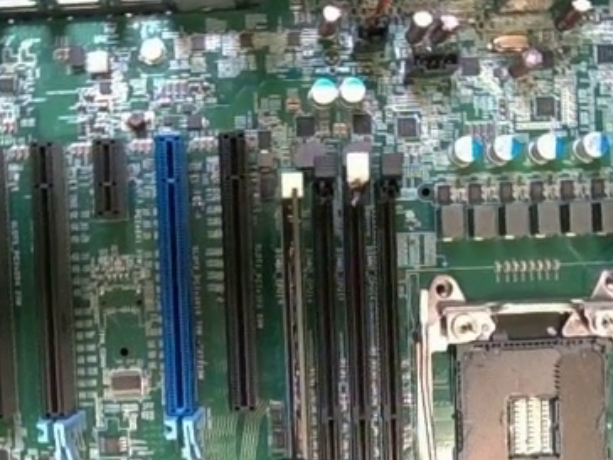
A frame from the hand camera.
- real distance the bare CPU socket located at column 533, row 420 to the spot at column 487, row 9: 13.7 cm
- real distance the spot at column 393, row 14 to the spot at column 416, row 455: 14.6 cm
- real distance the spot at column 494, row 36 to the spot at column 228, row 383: 14.4 cm
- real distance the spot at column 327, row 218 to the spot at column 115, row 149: 7.2 cm
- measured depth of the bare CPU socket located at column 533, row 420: 22.2 cm
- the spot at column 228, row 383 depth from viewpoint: 21.0 cm
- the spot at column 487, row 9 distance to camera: 23.1 cm
